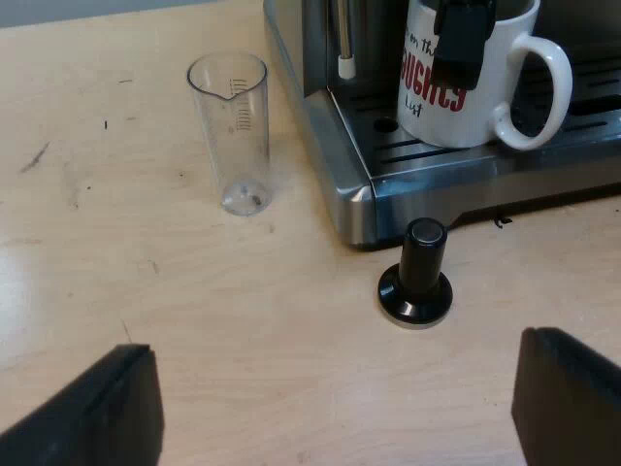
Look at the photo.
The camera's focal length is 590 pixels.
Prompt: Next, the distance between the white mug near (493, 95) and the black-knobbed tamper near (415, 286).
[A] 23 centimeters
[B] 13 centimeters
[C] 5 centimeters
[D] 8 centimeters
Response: B

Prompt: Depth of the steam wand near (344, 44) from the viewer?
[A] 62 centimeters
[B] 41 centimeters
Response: B

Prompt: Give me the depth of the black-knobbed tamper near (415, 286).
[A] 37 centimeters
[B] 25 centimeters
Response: A

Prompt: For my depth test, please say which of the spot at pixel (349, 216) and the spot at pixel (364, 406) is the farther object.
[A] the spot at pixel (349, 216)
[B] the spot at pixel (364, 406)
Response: A

